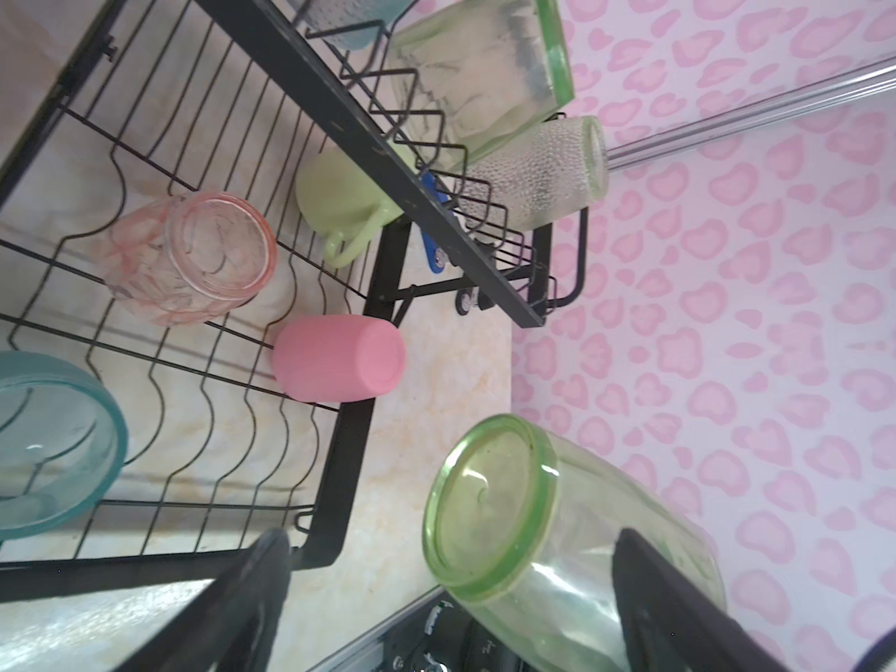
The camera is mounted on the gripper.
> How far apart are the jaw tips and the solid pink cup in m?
0.225 m
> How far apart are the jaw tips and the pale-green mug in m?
0.316 m
